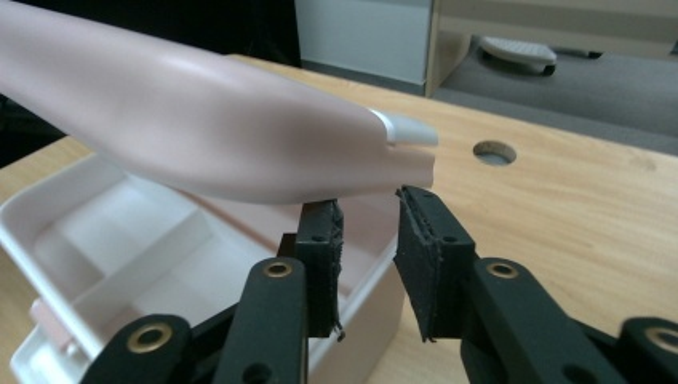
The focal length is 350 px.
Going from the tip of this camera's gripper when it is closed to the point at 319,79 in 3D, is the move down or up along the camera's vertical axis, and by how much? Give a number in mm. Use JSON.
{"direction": "up", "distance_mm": 198}

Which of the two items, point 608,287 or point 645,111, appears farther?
point 645,111

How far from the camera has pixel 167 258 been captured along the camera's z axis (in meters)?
0.31

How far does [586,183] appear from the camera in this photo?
0.37 m

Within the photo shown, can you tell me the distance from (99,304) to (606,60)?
234.9 cm

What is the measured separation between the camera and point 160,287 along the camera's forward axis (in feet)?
1.00

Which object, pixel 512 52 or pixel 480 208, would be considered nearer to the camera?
pixel 480 208

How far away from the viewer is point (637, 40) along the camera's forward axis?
3.739ft

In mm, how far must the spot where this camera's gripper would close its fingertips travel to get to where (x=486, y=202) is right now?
286

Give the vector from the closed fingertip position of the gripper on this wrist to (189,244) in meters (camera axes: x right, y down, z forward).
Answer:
(-0.149, 0.043, 0.213)

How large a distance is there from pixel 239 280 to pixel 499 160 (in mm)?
319

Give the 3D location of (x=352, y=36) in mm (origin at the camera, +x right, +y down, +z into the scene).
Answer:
(69, -758, 1691)

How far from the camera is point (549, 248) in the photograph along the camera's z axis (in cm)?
31.2

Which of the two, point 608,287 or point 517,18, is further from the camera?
point 517,18

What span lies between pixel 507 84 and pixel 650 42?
0.62 m

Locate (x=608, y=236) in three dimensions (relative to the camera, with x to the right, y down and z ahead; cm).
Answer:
(24.9, 4.1, 31.8)

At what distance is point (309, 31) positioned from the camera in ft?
5.95

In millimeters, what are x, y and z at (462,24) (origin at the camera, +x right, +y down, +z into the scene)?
(513, -687, 1425)

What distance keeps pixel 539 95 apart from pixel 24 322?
187.8 centimetres

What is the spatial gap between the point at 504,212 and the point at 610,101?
1.63 meters

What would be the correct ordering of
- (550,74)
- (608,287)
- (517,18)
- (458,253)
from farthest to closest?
1. (550,74)
2. (517,18)
3. (608,287)
4. (458,253)

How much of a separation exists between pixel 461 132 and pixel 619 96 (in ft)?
5.25

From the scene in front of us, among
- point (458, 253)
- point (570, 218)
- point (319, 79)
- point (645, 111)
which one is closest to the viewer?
point (458, 253)

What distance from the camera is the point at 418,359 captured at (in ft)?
0.83

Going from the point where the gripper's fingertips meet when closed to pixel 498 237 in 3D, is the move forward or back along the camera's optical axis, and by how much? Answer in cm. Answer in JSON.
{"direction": "forward", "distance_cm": 21.3}

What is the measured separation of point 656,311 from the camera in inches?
10.43

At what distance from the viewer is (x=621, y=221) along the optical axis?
1.079ft
